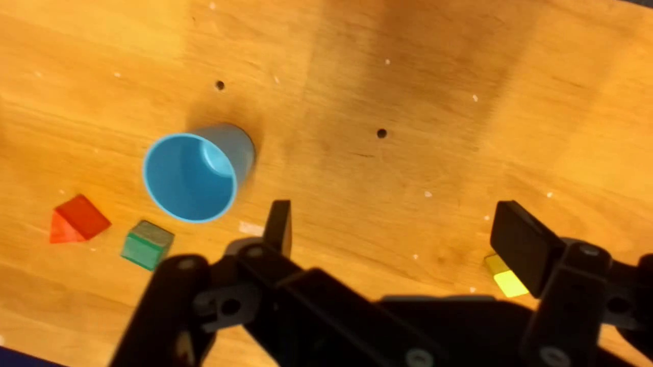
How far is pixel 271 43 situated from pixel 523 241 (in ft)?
0.93

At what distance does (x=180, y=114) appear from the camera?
0.38 meters

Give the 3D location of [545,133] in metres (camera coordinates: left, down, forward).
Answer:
(-0.195, -0.047, 0.337)

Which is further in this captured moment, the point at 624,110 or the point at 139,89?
the point at 139,89

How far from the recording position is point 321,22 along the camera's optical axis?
0.33 m

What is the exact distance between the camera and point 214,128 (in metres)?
0.35

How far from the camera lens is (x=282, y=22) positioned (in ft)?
1.10

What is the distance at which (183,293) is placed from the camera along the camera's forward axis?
9.4 centimetres

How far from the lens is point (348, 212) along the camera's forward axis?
39.3 centimetres

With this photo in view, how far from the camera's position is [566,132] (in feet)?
1.10

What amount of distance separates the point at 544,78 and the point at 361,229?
21.8 cm

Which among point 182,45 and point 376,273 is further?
point 376,273

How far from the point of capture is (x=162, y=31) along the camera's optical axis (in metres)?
0.35

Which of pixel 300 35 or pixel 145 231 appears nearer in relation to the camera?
pixel 300 35

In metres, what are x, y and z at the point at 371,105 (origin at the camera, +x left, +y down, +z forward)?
(-0.040, -0.075, 0.351)

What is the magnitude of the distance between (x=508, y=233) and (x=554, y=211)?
258mm

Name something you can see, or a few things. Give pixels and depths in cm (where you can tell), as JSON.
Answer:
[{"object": "yellow block", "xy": [510, 283]}, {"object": "blue cup", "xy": [191, 176], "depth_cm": 35.8}]

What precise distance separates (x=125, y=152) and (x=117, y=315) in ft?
0.76
